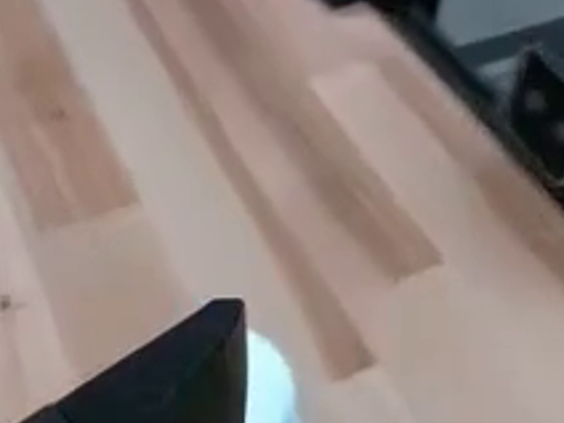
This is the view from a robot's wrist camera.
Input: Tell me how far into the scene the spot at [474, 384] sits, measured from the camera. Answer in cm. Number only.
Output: 27.4
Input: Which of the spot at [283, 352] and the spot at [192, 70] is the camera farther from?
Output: spot at [192, 70]
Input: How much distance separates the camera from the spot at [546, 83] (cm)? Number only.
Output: 31.0
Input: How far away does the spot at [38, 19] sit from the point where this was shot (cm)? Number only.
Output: 40.4
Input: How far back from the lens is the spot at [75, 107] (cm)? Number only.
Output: 36.2
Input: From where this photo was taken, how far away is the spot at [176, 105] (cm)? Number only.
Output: 36.4
